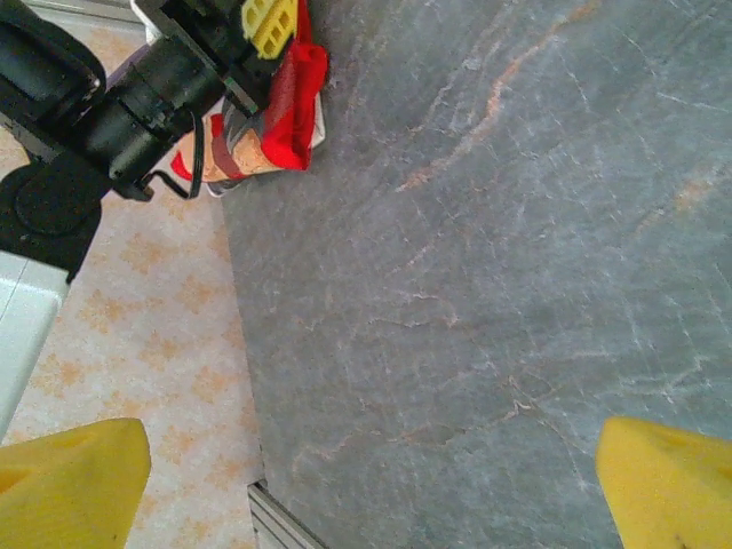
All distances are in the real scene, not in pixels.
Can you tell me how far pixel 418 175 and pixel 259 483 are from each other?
0.622m

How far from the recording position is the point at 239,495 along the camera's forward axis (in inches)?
28.14

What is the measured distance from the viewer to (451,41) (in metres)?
0.270

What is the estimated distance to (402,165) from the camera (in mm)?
320

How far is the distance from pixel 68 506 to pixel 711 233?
0.743 ft

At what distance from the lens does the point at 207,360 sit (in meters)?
0.683

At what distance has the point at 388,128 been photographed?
1.065ft

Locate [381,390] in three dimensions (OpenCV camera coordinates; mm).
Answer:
(9, 103, 383)

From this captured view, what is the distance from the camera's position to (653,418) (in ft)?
0.697

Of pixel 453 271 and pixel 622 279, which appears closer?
pixel 622 279

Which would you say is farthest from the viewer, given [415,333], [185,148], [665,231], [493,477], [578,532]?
[185,148]

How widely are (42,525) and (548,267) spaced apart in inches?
9.18

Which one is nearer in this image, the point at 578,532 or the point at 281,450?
the point at 578,532

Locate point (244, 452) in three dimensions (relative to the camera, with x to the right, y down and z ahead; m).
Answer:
(-0.204, 0.293, 0.718)

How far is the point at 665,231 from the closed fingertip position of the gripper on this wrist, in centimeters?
17.4

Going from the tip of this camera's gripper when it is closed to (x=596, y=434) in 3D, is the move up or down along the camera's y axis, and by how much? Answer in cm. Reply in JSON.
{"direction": "down", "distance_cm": 5.2}

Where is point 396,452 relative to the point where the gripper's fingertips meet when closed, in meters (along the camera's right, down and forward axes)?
(0.022, 0.120, 0.288)

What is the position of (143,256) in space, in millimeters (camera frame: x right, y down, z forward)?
(-321, -20, 629)

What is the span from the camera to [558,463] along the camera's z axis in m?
0.258

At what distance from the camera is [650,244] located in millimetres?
202

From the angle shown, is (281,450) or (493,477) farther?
(281,450)

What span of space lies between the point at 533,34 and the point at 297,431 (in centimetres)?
46.8

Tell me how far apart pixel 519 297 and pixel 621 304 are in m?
0.057

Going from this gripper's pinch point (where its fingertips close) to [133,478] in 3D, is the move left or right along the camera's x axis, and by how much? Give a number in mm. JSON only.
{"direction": "left", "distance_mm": 48}

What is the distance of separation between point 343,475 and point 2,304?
335 mm

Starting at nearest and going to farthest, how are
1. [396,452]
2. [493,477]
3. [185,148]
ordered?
[493,477]
[396,452]
[185,148]

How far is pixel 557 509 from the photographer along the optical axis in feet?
0.864
